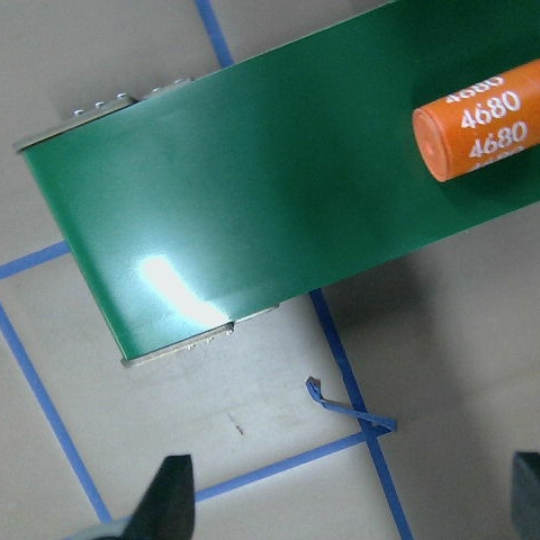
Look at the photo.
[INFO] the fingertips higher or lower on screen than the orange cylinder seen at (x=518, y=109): lower
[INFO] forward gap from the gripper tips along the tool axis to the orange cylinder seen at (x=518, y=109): 5.8 in
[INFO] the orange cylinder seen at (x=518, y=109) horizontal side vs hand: right
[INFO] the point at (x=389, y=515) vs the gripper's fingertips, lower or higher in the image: lower
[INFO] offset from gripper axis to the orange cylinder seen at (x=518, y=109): 4.0 in to the right and 5.3 in up
